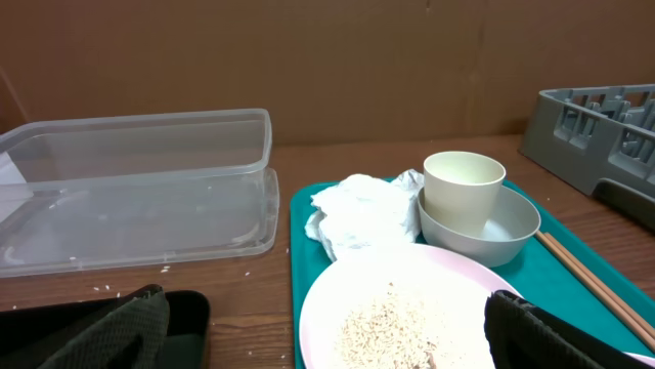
**Is the napkin seen at (364, 216) situated within 600mm of the tips of the gripper's fingers, straight-line? Write 1 for yes and 0 for no.**
1

**Please say whether the napkin seen at (364, 216) appears left or right of the cup seen at (465, 174) in the photo.**
left

